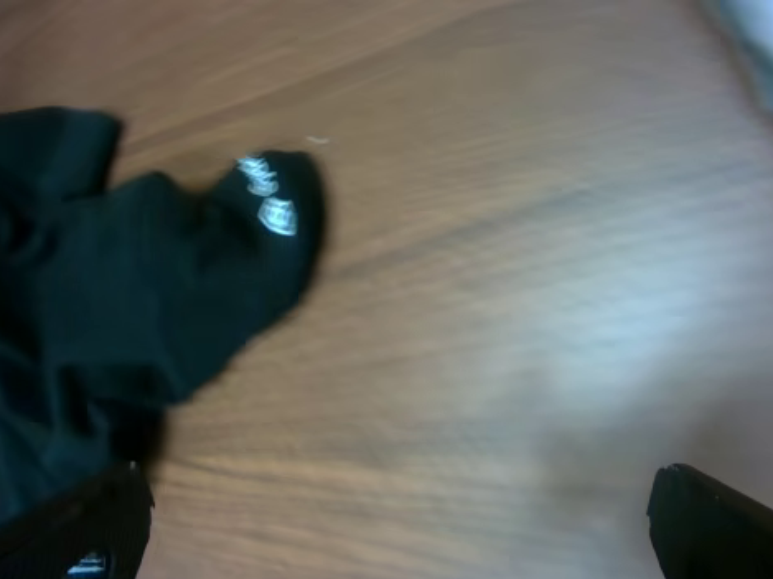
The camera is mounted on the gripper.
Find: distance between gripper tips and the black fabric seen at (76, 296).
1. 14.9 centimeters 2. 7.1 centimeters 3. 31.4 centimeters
3. 31.4 centimeters
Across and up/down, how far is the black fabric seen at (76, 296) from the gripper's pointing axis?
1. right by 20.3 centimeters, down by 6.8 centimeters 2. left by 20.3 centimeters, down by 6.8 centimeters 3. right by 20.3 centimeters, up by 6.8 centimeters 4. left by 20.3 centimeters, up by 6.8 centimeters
2. left by 20.3 centimeters, down by 6.8 centimeters
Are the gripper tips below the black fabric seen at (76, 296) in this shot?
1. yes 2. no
1. yes
